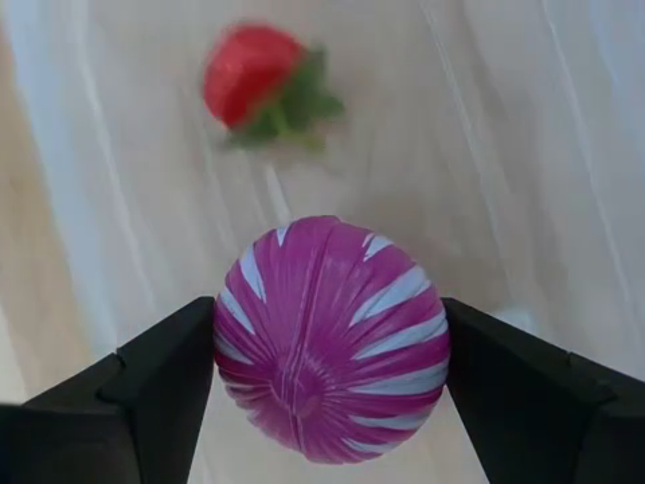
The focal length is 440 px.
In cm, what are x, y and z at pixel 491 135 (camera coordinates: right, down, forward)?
(4.9, -3.1, 13.1)

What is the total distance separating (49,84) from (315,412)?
0.488 ft

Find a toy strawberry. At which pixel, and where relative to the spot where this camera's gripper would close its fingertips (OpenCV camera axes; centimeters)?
(260, 81), offset (-1.9, -6.3, 0.7)

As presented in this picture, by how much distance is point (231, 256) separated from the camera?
143 mm

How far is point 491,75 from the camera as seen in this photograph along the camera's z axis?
13.0 centimetres

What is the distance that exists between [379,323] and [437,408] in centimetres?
7.0

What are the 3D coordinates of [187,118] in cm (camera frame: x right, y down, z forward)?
(-4.5, -4.1, 14.3)

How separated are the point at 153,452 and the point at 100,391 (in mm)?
14

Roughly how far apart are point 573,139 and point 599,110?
0.034 feet

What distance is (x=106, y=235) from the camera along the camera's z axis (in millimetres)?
150

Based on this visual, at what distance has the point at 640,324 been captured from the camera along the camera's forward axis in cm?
12.9

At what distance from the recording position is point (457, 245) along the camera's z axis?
134 mm

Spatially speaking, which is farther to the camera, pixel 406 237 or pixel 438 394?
pixel 406 237

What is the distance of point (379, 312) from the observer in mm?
84

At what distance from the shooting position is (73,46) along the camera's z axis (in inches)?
5.85

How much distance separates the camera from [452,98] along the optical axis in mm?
132

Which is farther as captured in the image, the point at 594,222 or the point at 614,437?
the point at 594,222
